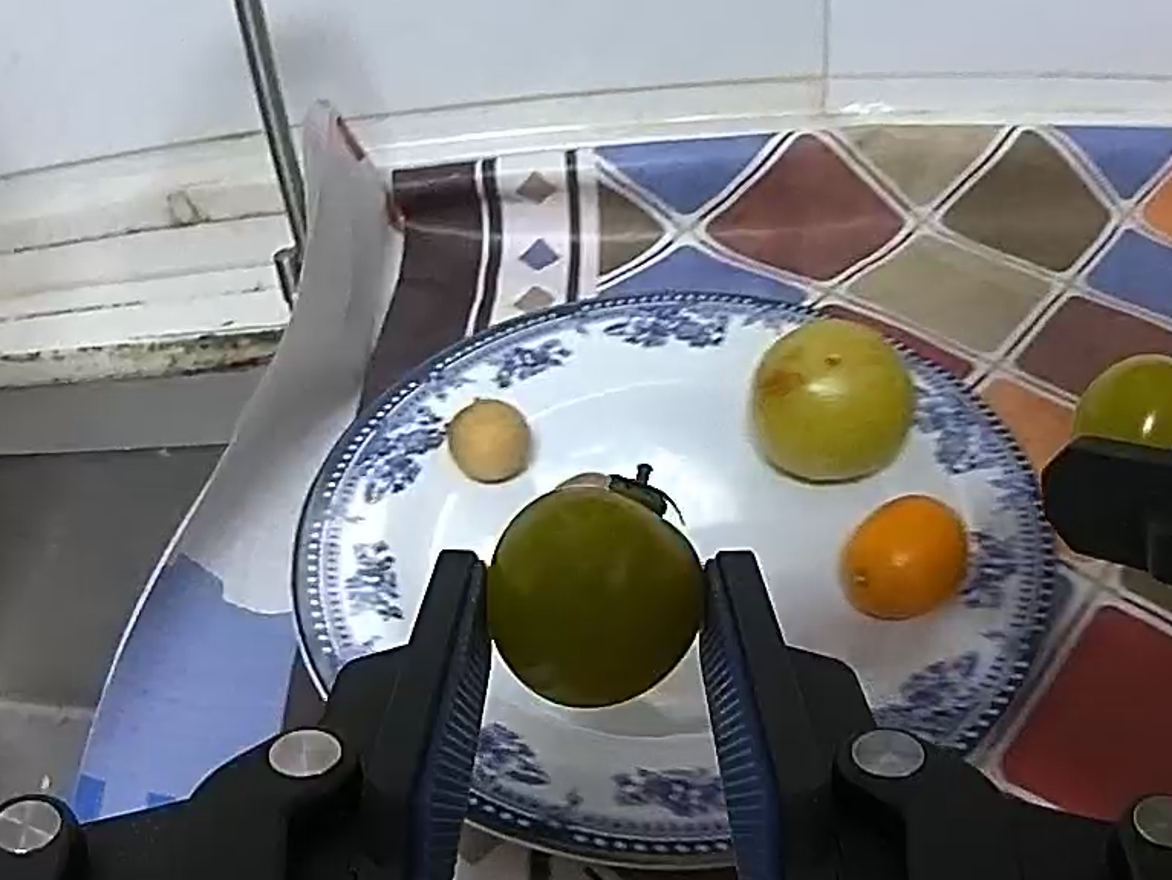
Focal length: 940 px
Input: What would you say the width of the large yellow-green fruit at pixel (591, 586) is?
Output: 3 centimeters
Input: Quick one: depth of the blue-patterned plate at pixel (617, 380)?
Output: 33 centimeters
Input: Estimate the distance that separates the blue-patterned plate at pixel (617, 380) and the large yellow-green fruit at pixel (591, 586).
Output: 22 centimeters
Input: Camera distance of the large yellow-green fruit at pixel (591, 586)?
Output: 11 centimeters
